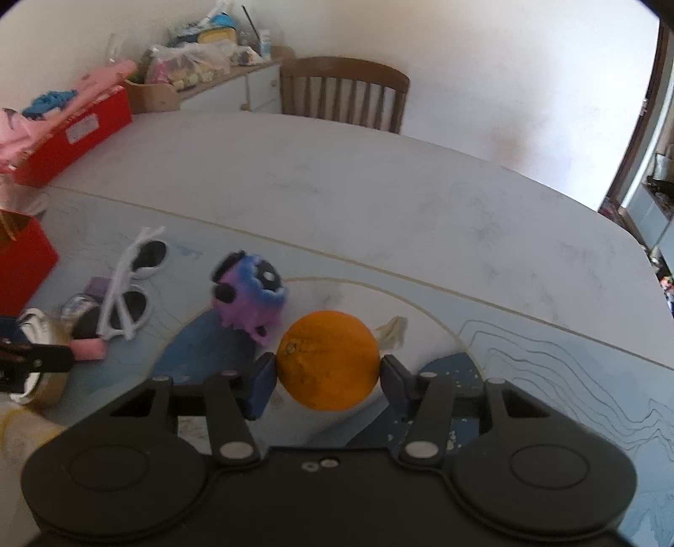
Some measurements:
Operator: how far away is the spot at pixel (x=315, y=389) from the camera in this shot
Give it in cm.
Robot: 12.5 cm
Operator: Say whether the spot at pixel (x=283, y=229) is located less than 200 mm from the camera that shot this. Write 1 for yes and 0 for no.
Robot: 0
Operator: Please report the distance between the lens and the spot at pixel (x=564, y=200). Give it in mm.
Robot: 371 mm
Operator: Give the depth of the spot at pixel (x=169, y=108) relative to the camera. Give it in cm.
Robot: 57.4 cm
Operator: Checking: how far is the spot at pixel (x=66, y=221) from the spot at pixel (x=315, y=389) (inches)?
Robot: 16.6 in
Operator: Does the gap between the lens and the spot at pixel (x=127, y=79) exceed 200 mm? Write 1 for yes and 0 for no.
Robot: 1
